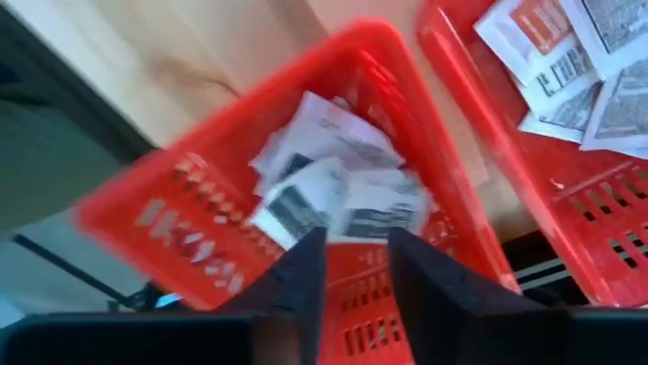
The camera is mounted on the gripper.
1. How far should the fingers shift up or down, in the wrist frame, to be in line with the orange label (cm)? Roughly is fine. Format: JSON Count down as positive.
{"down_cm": -7}
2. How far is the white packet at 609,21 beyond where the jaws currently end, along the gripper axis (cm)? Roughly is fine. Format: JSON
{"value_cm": 3}
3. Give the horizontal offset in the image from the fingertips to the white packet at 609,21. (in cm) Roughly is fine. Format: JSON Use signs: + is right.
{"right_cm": 9}
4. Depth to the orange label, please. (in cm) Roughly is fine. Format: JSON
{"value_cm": 11}
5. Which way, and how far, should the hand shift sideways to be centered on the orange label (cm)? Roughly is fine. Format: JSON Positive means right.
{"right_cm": 6}
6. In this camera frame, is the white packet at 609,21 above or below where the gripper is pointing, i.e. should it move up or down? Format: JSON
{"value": "up"}
